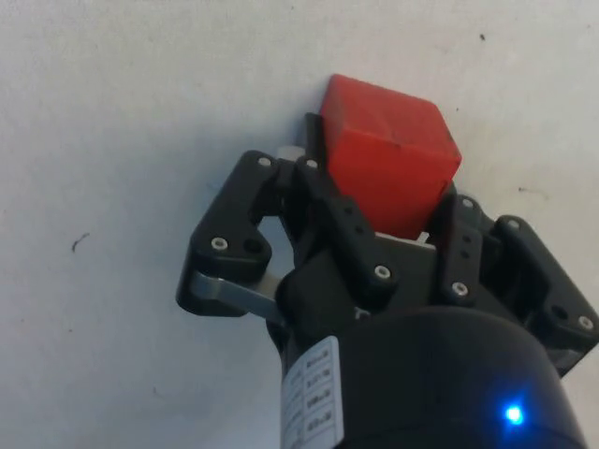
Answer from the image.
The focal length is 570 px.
distance camera the point at (438, 184)
[cm] Round it.
=> approximately 21 cm
closer to camera: the point at (493, 183) or the point at (78, 346)?
=> the point at (493, 183)
The point at (416, 107) or the point at (61, 352), which one's closer?
=> the point at (416, 107)
nearer the camera? the point at (87, 277) or the point at (361, 178)
=> the point at (361, 178)
